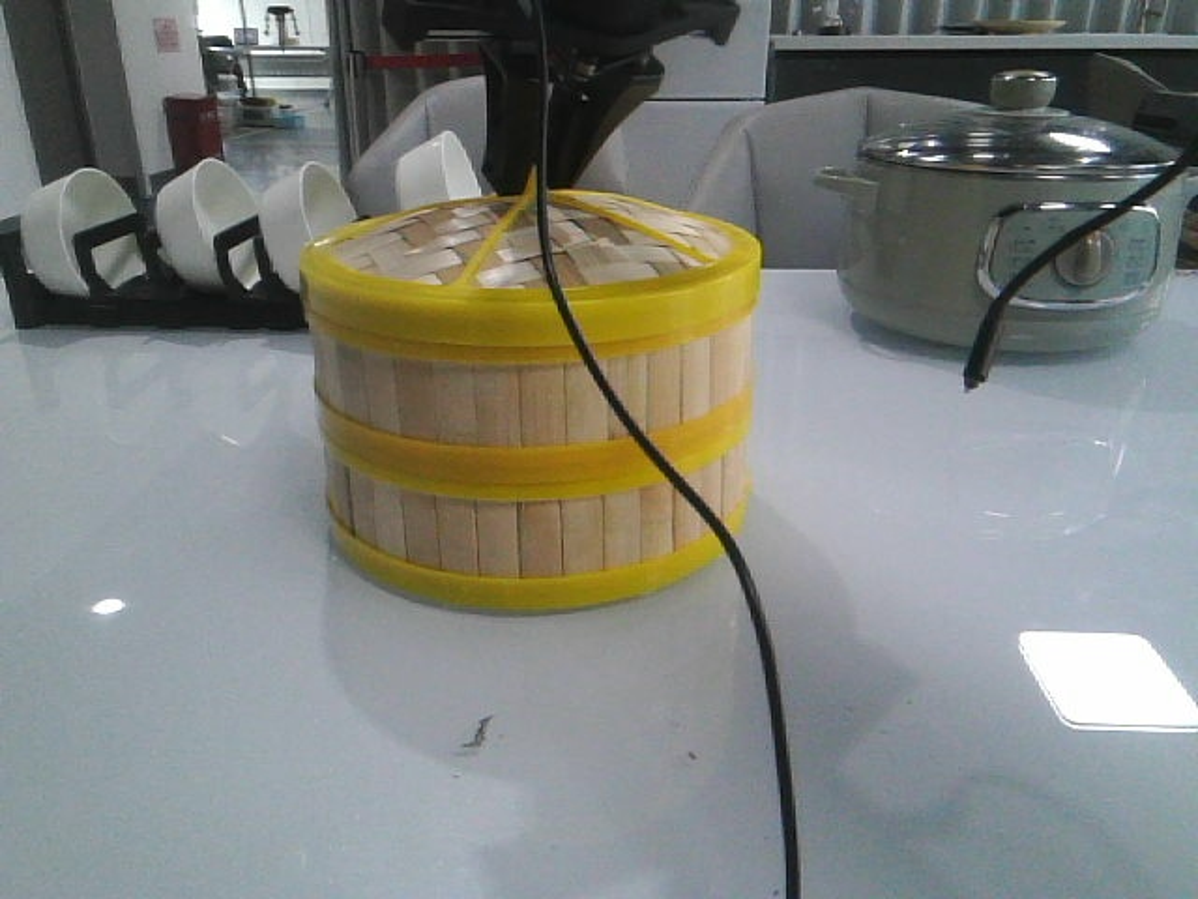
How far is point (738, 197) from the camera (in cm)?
106.6
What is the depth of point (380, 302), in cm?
36.3
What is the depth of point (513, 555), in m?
0.390
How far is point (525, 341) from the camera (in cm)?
35.3
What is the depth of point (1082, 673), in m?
0.366
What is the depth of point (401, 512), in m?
0.398
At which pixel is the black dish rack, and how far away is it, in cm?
(128, 283), 84.4 cm
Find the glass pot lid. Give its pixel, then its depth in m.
(1022, 128), 0.699 m
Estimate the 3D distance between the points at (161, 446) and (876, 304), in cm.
51.8
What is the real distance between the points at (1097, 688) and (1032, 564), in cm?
8.9
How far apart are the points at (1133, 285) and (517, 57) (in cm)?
49.1
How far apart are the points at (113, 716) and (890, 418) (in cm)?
46.6
